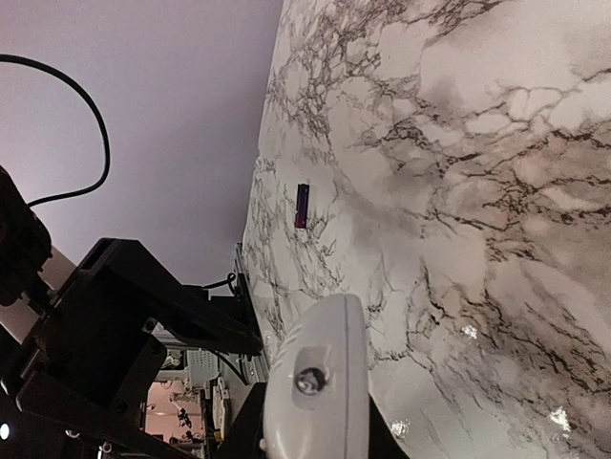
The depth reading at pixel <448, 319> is 131 millimetres.
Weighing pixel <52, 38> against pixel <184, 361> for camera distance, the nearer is pixel <52, 38>.
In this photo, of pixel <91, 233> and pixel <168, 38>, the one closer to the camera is pixel <168, 38>.
